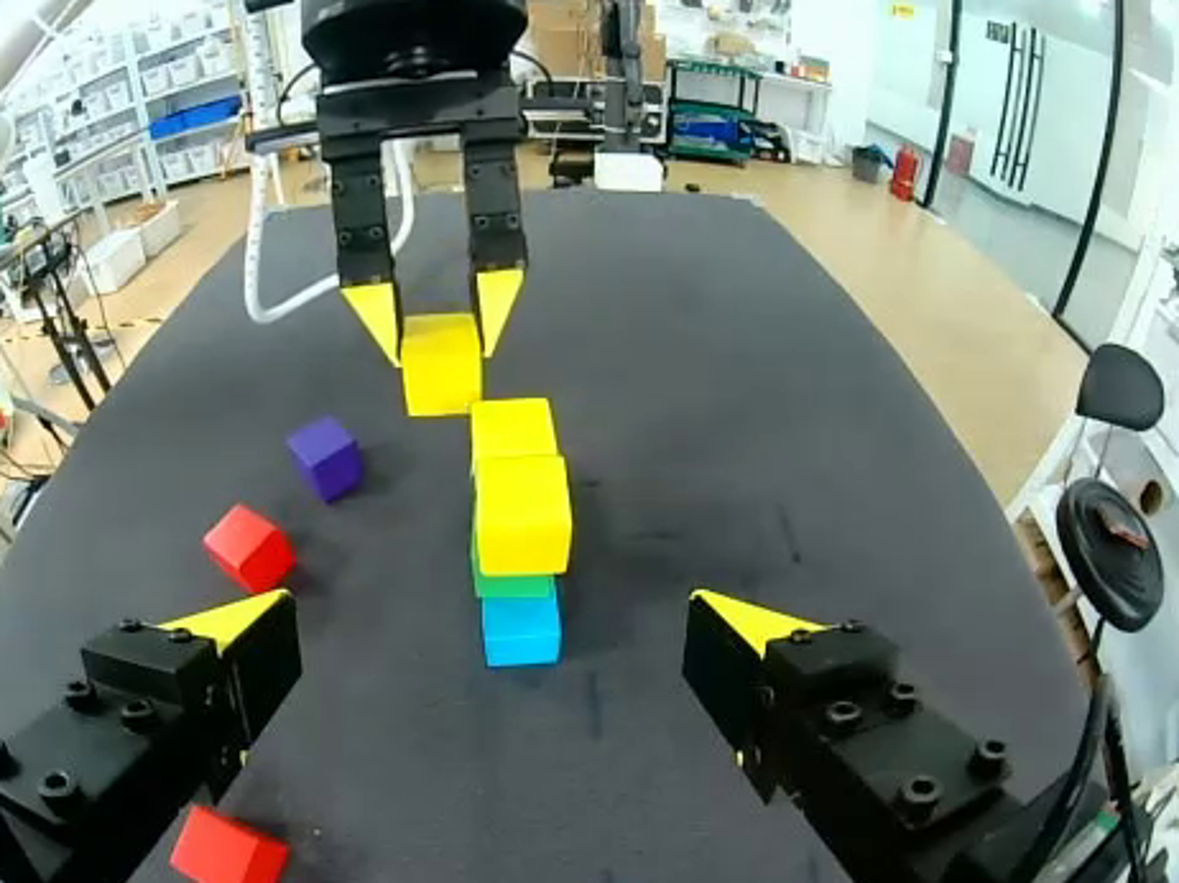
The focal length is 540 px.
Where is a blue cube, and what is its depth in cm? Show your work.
Position in the image: (327, 455)
Edge pixels: (310, 423), (350, 492)
Span in the image = √((350 - 310)² + (492 - 423)²) = 80 px
True span ≈ 4.4 cm
Depth = focal length · true span / span in the image = 540 · 4.4 / 80 = 29.7 cm
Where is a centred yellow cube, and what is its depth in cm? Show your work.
Position in the image: (440, 353)
Edge pixels: (441, 315), (441, 414)
Span in the image = 414 - 315 = 99 px
True span ≈ 4.1 cm
Depth = focal length · true span / span in the image = 540 · 4.1 / 99 = 22.4 cm
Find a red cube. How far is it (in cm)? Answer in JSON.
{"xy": [248, 544], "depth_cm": 22.8}
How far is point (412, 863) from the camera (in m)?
0.146
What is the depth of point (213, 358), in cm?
39.9
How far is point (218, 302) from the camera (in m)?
0.474
